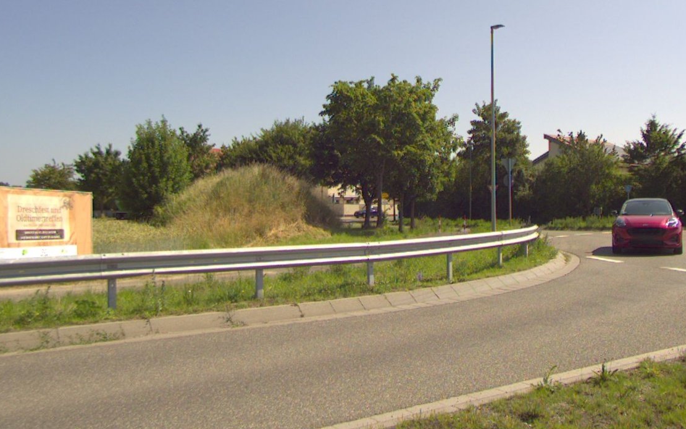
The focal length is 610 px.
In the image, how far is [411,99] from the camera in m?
29.2

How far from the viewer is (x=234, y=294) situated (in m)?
8.53

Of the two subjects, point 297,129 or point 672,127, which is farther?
point 297,129

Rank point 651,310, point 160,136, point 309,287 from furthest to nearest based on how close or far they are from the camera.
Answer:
point 160,136 > point 309,287 > point 651,310

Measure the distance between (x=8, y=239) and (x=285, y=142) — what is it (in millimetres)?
38784

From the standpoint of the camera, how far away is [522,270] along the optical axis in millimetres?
12004

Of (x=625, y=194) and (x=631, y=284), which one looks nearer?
(x=631, y=284)

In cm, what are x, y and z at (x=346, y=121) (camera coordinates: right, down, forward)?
(17, -437, 2941)

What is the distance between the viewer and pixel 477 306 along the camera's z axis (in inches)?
335

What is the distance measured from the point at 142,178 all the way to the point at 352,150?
18929mm

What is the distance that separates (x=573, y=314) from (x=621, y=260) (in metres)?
6.77

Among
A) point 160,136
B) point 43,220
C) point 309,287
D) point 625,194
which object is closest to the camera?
point 309,287

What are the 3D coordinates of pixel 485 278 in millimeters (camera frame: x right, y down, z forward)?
(2586, 1101, 11051)

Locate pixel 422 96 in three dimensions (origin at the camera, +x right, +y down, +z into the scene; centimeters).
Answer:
(447, -638, 3393)

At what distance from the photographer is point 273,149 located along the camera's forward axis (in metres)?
50.8

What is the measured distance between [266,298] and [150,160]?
36.3m

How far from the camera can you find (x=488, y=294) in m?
9.59

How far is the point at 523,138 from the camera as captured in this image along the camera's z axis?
186 ft

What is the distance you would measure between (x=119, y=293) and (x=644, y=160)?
4595 cm

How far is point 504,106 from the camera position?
5679 cm

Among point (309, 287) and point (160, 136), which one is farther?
point (160, 136)

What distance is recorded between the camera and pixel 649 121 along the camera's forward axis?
4601cm

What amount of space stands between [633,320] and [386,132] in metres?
22.9
